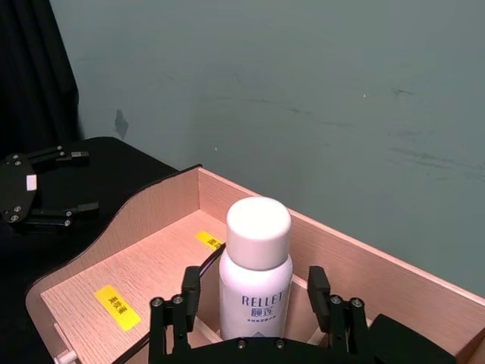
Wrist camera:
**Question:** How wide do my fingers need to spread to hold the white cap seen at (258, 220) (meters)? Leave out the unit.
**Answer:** 0.032

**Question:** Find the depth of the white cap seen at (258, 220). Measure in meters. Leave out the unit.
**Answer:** 0.157

